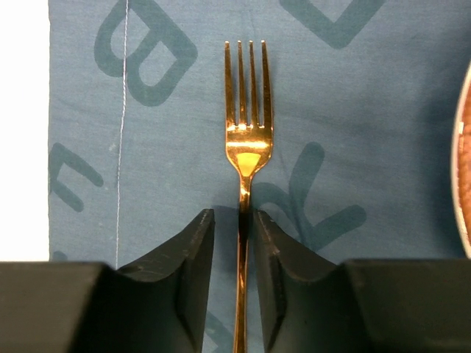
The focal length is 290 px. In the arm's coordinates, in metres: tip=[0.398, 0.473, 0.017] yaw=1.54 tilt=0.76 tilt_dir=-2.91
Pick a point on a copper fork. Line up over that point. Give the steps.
Copper fork: pixel (249, 141)
Where the gripper would land: (234, 215)
Offset right in the image: about 0.009 m
Offset up in the image: about 0.038 m
Image right, in the arm's axes = (cos(yaw), sin(yaw)) = (cos(1.54), sin(1.54)) = (0.031, 1.000)
Image up, in the arm's axes = (-sin(yaw), cos(yaw)) = (-1.000, 0.031)
Move = offset right * image right + offset up * image up = 0.009 * (0.031, 1.000) + 0.038 * (-1.000, 0.031) = (-0.038, 0.010) m
Goal = tip + move = (0.398, 0.473) + (-0.038, 0.010) = (0.360, 0.483) m
Length of the move = sqrt((-0.038)^2 + 0.010^2) = 0.039 m
Lined up before the move (within 0.02 m)? 0.039 >= 0.02, so no
